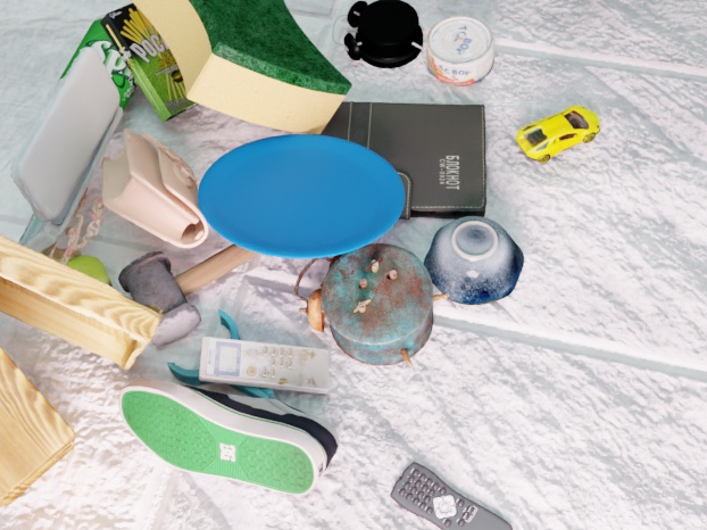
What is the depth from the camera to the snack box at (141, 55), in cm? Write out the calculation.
Edge pixels: (118, 8), (179, 114)
Physical span across the view ≈ 15.3 cm
Span in the image = sqrt((179 - 118)^2 + (114 - 8)^2) = 122 px
Focal length ≈ 1040 px
Distance = focal length * physical span / span in the image = 1040 * 15.3 / 122 = 130.4 cm
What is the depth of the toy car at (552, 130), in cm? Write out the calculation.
Edge pixels: (521, 150), (596, 115)
Physical span across the view ≈ 9.8 cm
Span in the image = sqrt((596 - 521)^2 + (150 - 115)^2) = 83 px
Distance = focal length * physical span / span in the image = 1040 * 9.8 / 83 = 122.8 cm
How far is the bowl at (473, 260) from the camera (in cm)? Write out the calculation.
Edge pixels: (423, 260), (523, 260)
Physical span across the view ≈ 10.9 cm
Span in the image = 523 - 423 = 100 px
Distance = focal length * physical span / span in the image = 1040 * 10.9 / 100 = 113.4 cm
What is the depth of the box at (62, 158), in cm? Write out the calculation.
Edge pixels: (111, 59), (19, 241)
Physical span across the view ≈ 23.2 cm
Span in the image = sqrt((111 - 19)^2 + (241 - 59)^2) = 204 px
Distance = focal length * physical span / span in the image = 1040 * 23.2 / 204 = 118.3 cm
